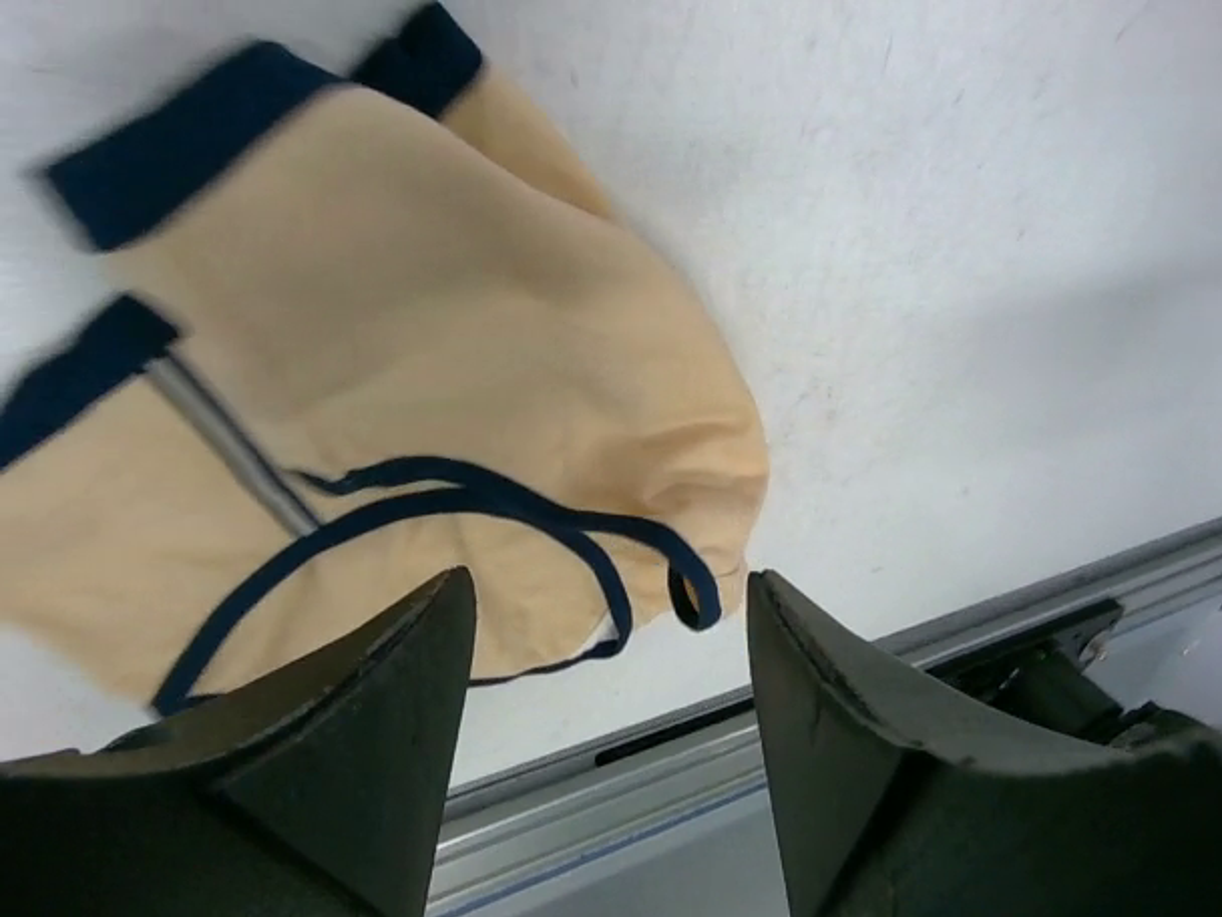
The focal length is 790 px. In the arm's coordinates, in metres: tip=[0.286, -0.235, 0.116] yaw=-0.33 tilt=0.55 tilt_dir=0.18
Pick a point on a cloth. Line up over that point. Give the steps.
Cloth: at (390, 356)
Where the gripper would land: (457, 363)
Offset right in the image: about -0.017 m
Offset up in the image: about 0.006 m
Image right, in the arm's axes = (cos(yaw), sin(yaw)) = (cos(-0.33), sin(-0.33)) = (0.946, -0.324)
Image up, in the arm's axes = (-sin(yaw), cos(yaw)) = (0.324, 0.946)
Move = offset right * image right + offset up * image up = -0.017 * (0.946, -0.324) + 0.006 * (0.324, 0.946) = (-0.014, 0.011) m
Target = tip + move = (0.286, -0.235) + (-0.014, 0.011) = (0.272, -0.224) m
Length of the move = sqrt((-0.014)^2 + 0.011^2) = 0.018 m
Already lined up (within 0.02 m)? 0.018 < 0.02, so yes
